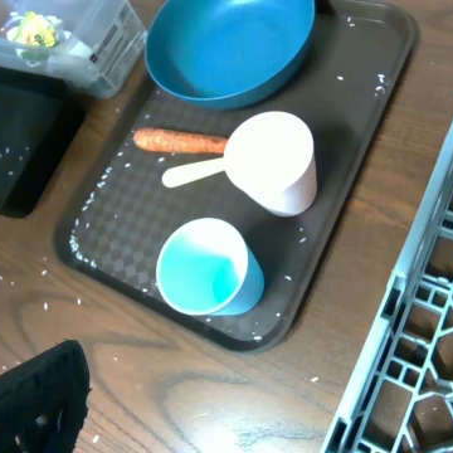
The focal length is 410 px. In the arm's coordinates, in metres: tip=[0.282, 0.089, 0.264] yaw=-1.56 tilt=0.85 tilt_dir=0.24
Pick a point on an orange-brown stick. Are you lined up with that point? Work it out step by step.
Orange-brown stick: at (160, 140)
Spot straight below the gripper: (351, 386)
Offset right in the image: about -0.201 m
Offset up in the image: about 0.251 m
Image right, in the arm's axes = (cos(yaw), sin(yaw)) = (cos(-1.56), sin(-1.56)) = (0.011, -1.000)
Image up, in the arm's axes = (-sin(yaw), cos(yaw)) = (1.000, 0.011)
Move = offset right * image right + offset up * image up = -0.201 * (0.011, -1.000) + 0.251 * (1.000, 0.011) = (0.249, 0.204) m
Goal = tip + move = (0.282, 0.089) + (0.249, 0.204) = (0.531, 0.293) m
Length of the move = sqrt(0.249^2 + 0.204^2) = 0.322 m
Lined up (within 0.02 m)? 0.322 >= 0.02, so no
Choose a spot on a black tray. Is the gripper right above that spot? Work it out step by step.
Black tray: at (126, 213)
Spot straight below the gripper: (351, 386)
Offset right in the image: about -0.250 m
Offset up in the image: about 0.181 m
Image right, in the arm's axes = (cos(yaw), sin(yaw)) = (cos(-1.56), sin(-1.56)) = (0.011, -1.000)
Image up, in the arm's axes = (-sin(yaw), cos(yaw)) = (1.000, 0.011)
Move = offset right * image right + offset up * image up = -0.250 * (0.011, -1.000) + 0.181 * (1.000, 0.011) = (0.178, 0.252) m
Goal = tip + move = (0.282, 0.089) + (0.178, 0.252) = (0.460, 0.341) m
Length of the move = sqrt(0.178^2 + 0.252^2) = 0.309 m
Lined up (within 0.02 m)? 0.309 >= 0.02, so no
